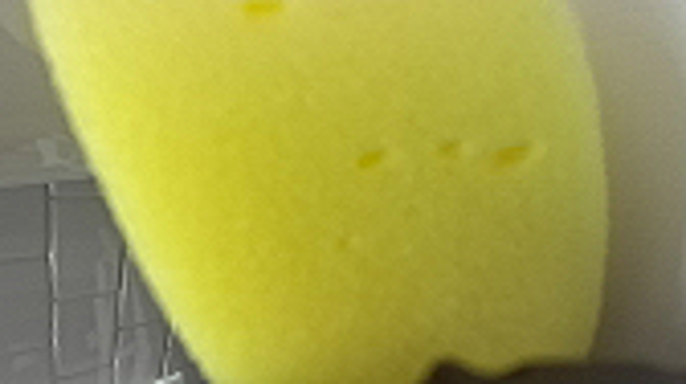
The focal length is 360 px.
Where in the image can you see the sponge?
(336,185)

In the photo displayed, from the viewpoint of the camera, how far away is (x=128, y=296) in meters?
0.512

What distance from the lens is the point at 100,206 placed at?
1.396ft
